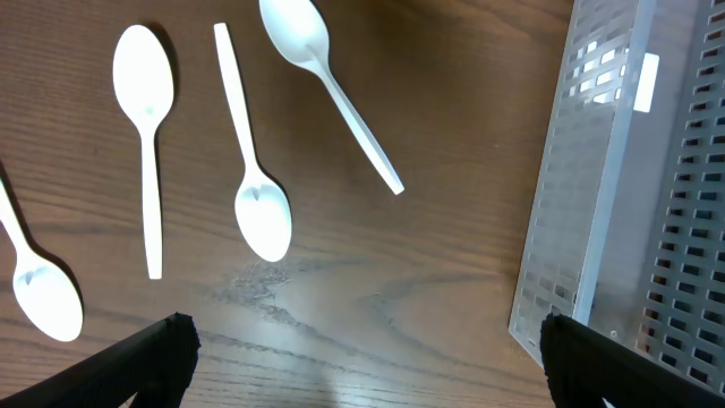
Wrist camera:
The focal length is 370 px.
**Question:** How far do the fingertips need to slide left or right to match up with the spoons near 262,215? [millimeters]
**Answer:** 73 mm left.

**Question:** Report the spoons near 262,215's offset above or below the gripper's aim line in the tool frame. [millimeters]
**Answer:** 50 mm down.

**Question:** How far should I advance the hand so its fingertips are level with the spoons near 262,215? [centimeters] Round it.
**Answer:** 16 cm.

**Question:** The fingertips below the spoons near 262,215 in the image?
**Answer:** Yes.

